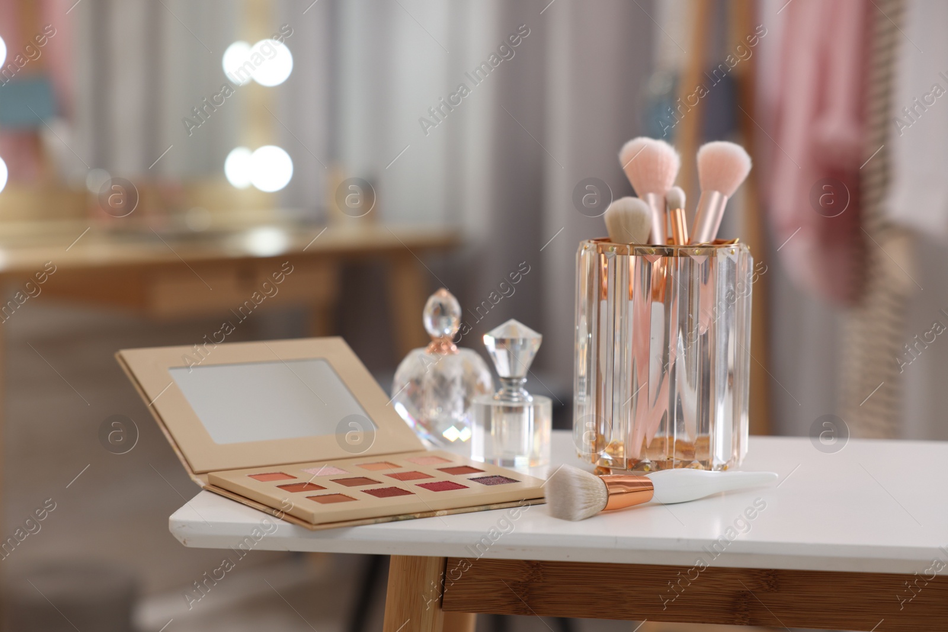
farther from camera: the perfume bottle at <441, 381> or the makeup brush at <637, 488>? The perfume bottle
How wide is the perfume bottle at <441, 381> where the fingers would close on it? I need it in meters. 0.058 m
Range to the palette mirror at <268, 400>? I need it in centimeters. 82.6 cm
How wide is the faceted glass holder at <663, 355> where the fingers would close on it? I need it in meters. 0.091 m
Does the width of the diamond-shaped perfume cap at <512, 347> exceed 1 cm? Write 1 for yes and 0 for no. 1
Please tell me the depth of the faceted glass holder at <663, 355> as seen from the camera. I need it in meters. 0.764 m
